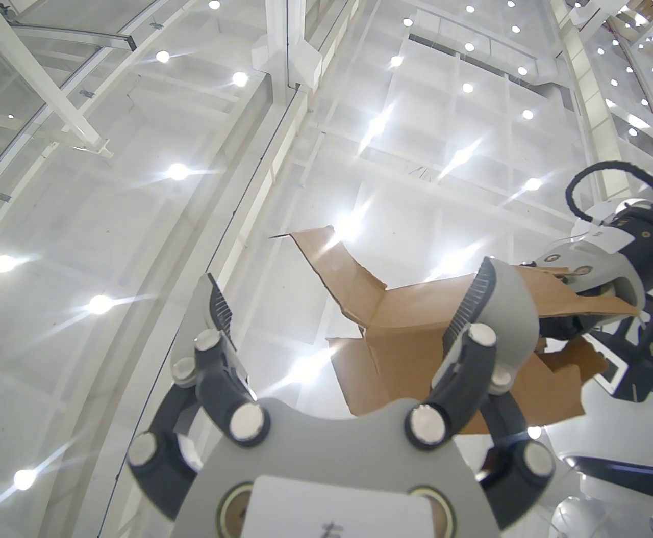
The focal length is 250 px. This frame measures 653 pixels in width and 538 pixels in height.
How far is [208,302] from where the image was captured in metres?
0.099

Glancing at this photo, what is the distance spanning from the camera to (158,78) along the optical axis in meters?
3.778

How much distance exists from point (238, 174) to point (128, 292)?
8.229 feet

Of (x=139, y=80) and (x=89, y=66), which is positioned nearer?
(x=89, y=66)

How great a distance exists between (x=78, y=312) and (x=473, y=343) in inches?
190.79

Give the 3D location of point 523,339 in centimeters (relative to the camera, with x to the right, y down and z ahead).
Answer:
(5.9, 2.5, 7.7)

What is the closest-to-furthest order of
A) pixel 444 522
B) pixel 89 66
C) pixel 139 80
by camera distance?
pixel 444 522 < pixel 89 66 < pixel 139 80

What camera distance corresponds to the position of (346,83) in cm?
465.7

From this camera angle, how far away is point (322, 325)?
4.079m

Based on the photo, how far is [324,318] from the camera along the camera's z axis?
161.49 inches

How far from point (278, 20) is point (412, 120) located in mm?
2753

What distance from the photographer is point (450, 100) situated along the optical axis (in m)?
4.664

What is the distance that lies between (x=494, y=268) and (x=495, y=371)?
0.117ft

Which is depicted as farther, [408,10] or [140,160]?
[408,10]

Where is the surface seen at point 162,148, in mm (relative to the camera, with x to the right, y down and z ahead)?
(-2793, -1830, 3739)

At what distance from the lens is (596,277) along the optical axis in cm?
16.8

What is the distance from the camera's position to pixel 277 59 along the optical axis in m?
3.923

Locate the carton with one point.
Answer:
[408, 315]
